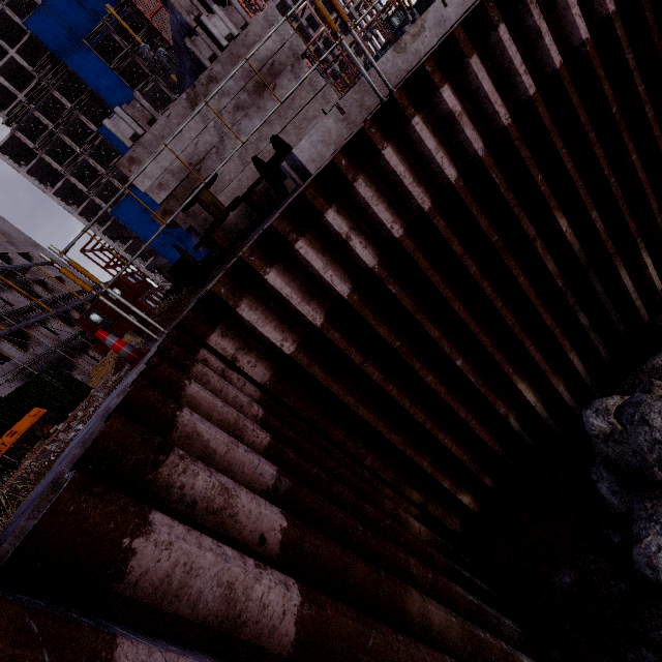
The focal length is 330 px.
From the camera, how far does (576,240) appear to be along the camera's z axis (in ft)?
16.5

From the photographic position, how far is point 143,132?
5.72m

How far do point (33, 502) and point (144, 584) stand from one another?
72 cm

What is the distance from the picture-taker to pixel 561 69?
424cm

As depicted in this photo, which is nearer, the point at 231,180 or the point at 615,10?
the point at 615,10

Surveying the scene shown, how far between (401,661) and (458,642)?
1307 mm

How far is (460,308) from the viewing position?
470 cm

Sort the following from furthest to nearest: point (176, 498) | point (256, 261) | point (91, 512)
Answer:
point (256, 261)
point (176, 498)
point (91, 512)

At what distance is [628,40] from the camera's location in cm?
457

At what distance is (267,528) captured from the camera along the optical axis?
6.68ft

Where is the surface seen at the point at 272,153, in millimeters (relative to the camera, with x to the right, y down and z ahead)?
(-1148, -3486, 6504)

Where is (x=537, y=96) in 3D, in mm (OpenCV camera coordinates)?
(2642, -3000, 4238)

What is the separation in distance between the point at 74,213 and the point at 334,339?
64.8 metres

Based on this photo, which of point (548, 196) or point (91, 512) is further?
point (548, 196)

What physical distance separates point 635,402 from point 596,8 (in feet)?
16.6

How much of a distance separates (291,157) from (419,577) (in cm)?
497

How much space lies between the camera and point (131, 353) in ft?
11.5

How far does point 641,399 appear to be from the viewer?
4121 millimetres

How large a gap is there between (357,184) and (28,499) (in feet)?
12.7

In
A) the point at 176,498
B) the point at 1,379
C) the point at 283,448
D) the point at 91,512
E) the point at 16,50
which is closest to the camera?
the point at 91,512

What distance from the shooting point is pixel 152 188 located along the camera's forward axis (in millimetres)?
5973

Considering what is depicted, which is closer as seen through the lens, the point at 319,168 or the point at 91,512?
the point at 91,512

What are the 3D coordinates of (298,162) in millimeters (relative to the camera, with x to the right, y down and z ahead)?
(-408, -2103, 4141)
